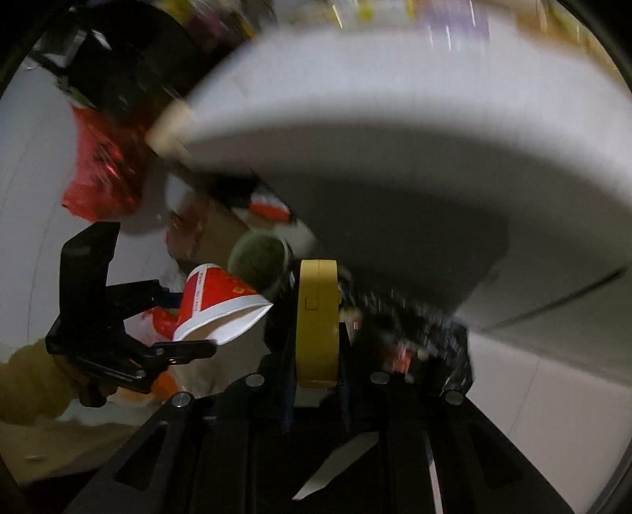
### Which is more close to camera, the point at column 425, row 167 or the point at column 258, row 276?
the point at column 425, row 167

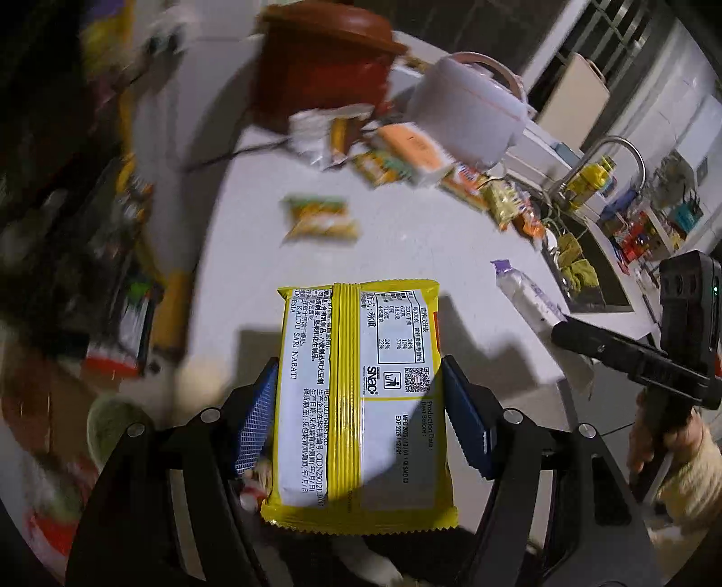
### Which is more close to camera, the point at column 313, row 381 or the point at column 300, row 511?
the point at column 300, row 511

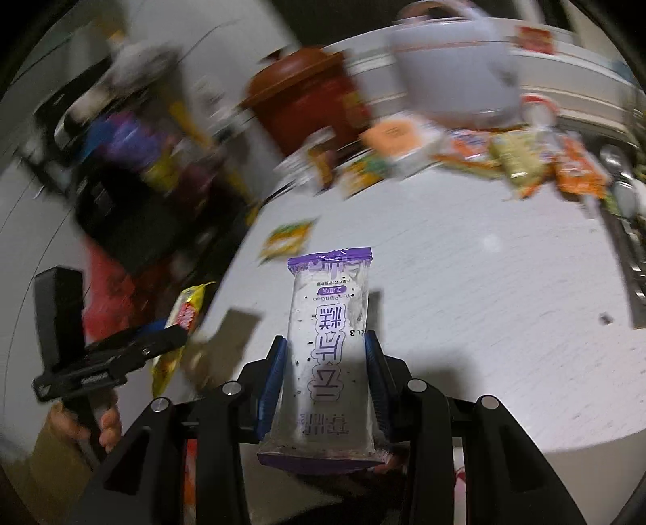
### Which is more close to camera, the point at column 147, row 210 or the point at column 472, row 96?
the point at column 472, row 96

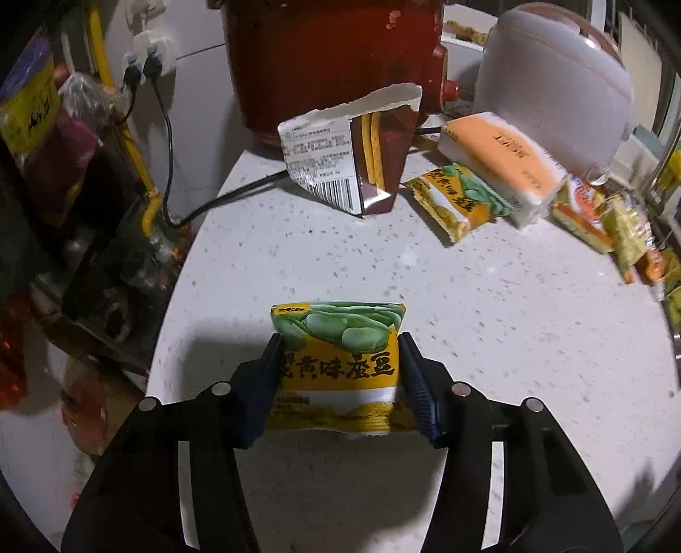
### Which is more close to camera, the point at column 507, row 149 or the point at column 465, row 293?
the point at column 465, row 293

